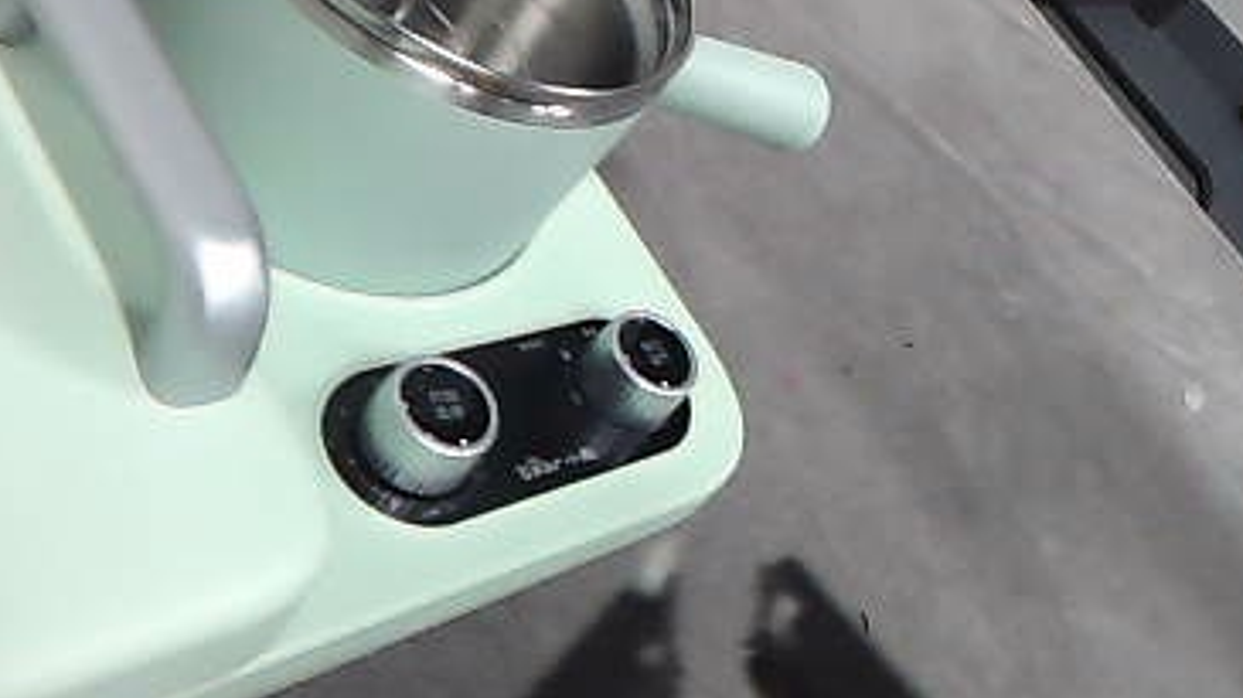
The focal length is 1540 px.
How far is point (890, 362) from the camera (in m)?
0.681
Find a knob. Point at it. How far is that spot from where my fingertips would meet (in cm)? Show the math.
Where the fingertips would meet: at (732, 614), depth ≈ 12.3 cm
Knob: at (427, 413), depth ≈ 40.5 cm
Forward = object depth - fingertip depth = 40.5 - 12.3 = 28.2 cm
Right of the fingertips ≈ -7.8 cm
Down from the fingertips ≈ 1.5 cm
Straight-line distance = sqrt(forward^2 + right^2 + down^2) = sqrt(28.2^2 + (-7.8)^2 + 1.5^2) = 29.3 cm
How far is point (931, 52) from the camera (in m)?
0.913
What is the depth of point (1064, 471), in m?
0.707
